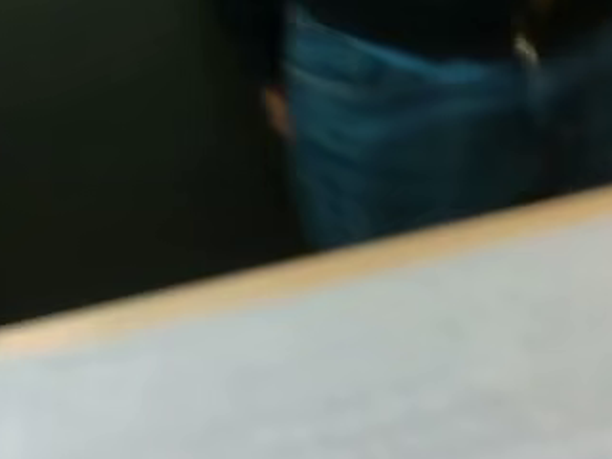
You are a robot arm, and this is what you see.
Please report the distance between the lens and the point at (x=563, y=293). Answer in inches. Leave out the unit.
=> 30.8
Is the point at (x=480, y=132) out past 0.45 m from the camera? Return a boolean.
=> True
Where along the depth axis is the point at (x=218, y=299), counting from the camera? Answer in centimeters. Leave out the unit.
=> 86.2
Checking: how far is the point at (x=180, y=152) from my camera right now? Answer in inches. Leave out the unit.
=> 46.4
